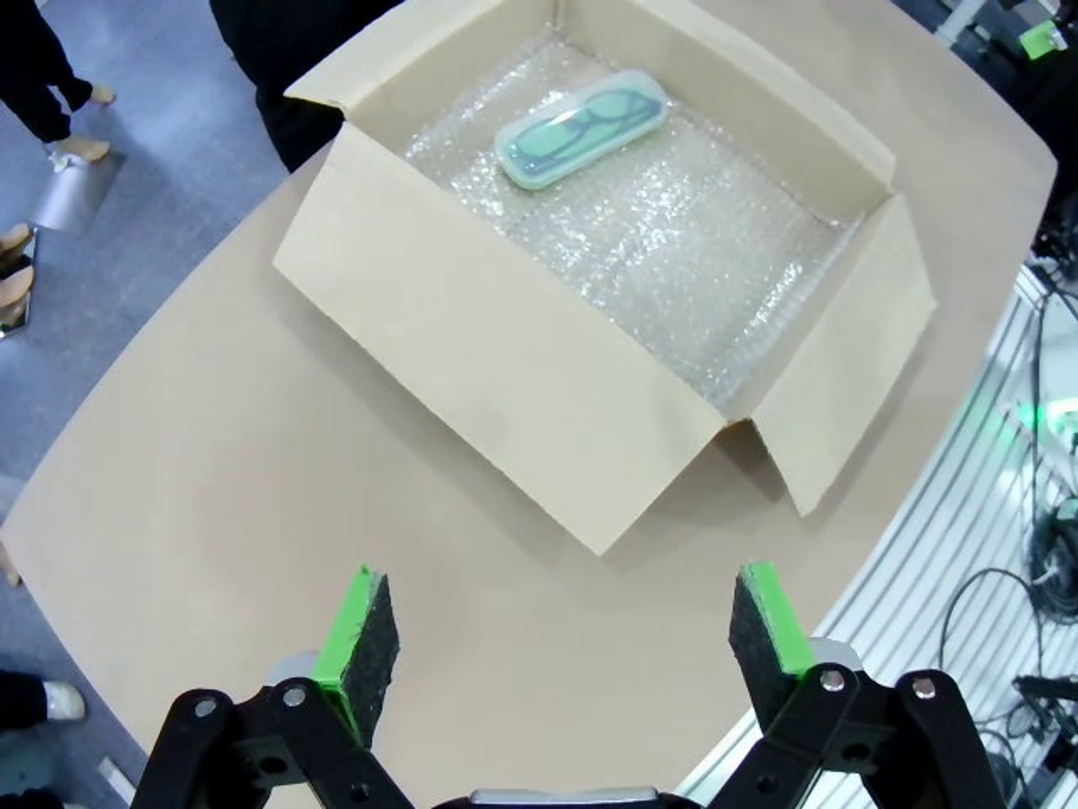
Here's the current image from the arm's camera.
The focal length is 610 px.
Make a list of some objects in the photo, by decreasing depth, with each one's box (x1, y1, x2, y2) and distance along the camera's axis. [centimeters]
- clear bubble wrap: [403, 29, 857, 410]; 48.9 cm
- green eyeglasses case: [495, 69, 670, 190]; 47.8 cm
- open cardboard box: [276, 0, 933, 553]; 39.8 cm

